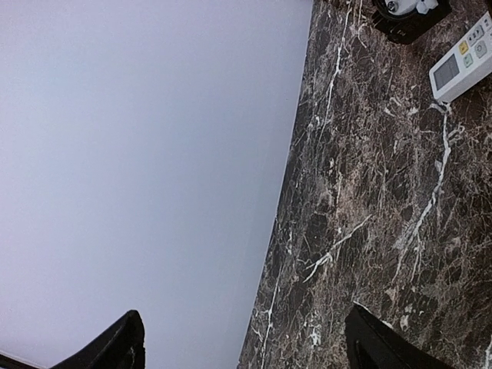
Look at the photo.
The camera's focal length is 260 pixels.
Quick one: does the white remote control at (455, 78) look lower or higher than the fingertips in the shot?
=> higher
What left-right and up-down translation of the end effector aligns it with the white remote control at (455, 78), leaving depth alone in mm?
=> right: 192 mm, then up: 107 mm
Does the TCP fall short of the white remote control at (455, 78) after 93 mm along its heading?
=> yes
